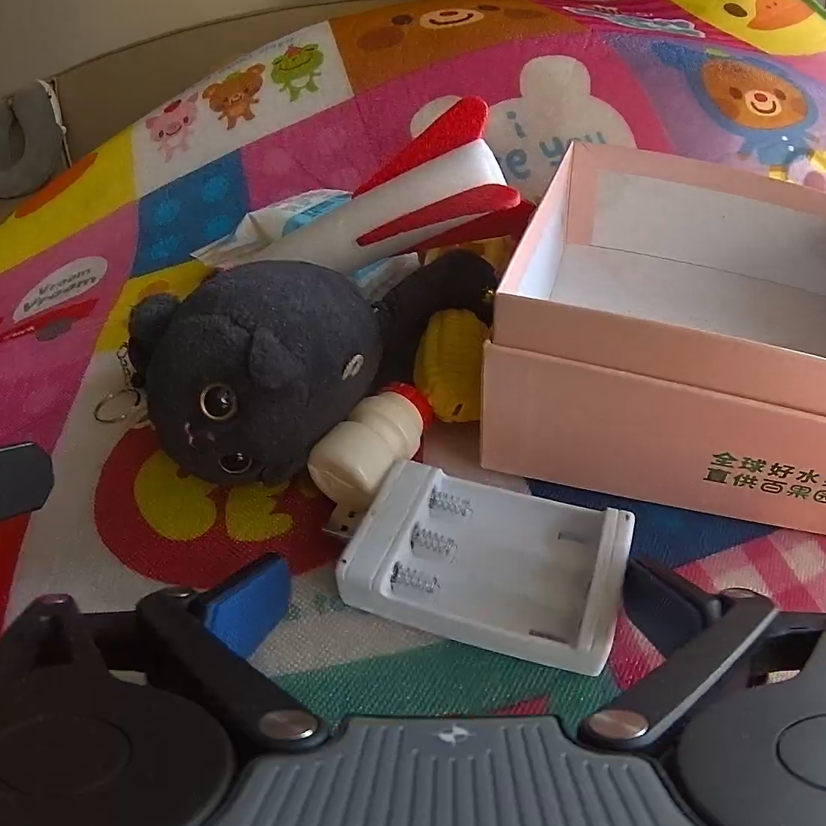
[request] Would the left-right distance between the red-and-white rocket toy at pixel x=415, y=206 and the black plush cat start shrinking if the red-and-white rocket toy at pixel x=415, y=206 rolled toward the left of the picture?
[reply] yes
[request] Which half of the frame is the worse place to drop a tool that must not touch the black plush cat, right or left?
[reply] left
